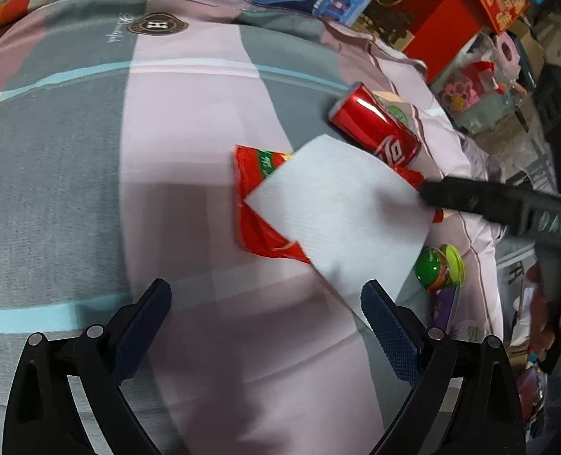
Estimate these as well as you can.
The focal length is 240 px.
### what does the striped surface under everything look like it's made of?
it looks like it's made of woven fabric.

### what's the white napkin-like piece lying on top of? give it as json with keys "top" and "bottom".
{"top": "white napkin-like piece", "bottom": "shiny wrapper"}

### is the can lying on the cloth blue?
no, it's red.

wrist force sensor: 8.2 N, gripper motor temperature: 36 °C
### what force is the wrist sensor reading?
the wrist force sensor is reading 8.2 N.

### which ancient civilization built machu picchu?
machu picchu was built by the inca.

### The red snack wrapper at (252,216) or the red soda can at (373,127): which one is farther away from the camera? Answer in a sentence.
Looking at the red snack wrapper at (252,216) and the red soda can at (373,127), the one further back is the red soda can.

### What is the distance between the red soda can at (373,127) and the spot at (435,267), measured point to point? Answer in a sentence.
A straight line from the red soda can at (373,127) to the spot at (435,267) would be 5.8 inches long.

